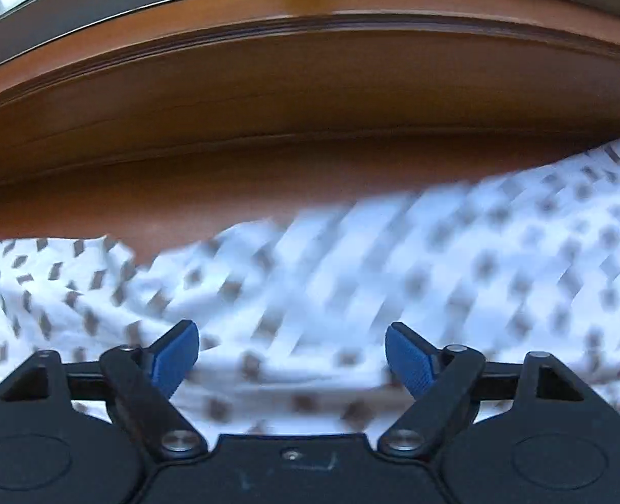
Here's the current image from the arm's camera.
**camera to the spot at (310,0) distance pls**
Approximately 22.4 centimeters

**Looking at this photo, what's the depth of the spot at (356,196)?**
Approximately 23.7 centimeters

**Which is the closer of the two, the spot at (512,28) or the spot at (545,112)?**
The spot at (512,28)

